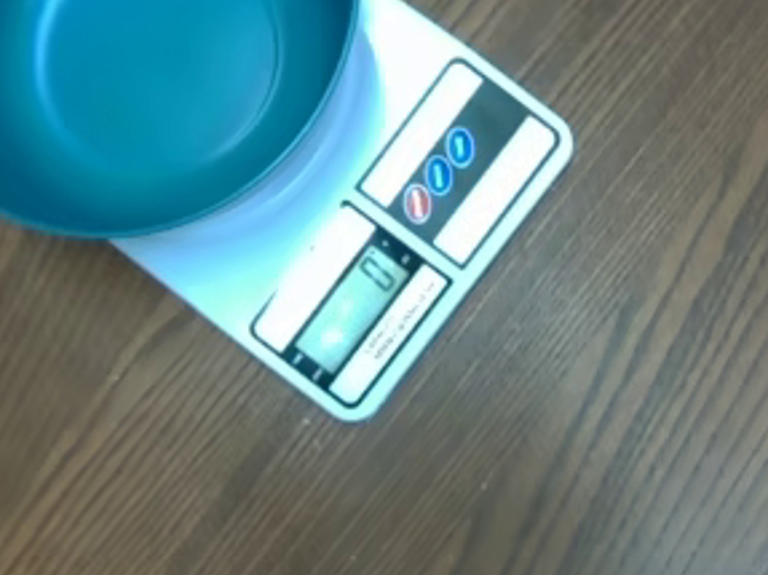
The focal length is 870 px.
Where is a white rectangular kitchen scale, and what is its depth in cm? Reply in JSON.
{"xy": [335, 263], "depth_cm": 35.8}
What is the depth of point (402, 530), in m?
0.370
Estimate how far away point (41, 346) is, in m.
0.393
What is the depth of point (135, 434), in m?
0.386
